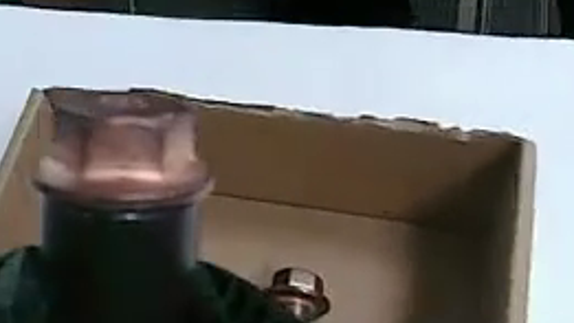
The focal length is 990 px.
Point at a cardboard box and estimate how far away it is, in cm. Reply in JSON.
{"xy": [407, 214], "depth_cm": 32.0}
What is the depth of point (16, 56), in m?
0.405
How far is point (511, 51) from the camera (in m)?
0.353
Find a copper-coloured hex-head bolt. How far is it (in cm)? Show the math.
Pixel: (295, 280)
Edge pixels: (279, 270), (324, 315)
Apparent span = √((324 − 279)² + (315 − 270)²) = 64 px
Real span ≈ 1.9 cm
Distance = focal length × real span / apparent span = 990 × 1.9 / 64 = 29.4 cm
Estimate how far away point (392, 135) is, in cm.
29.2
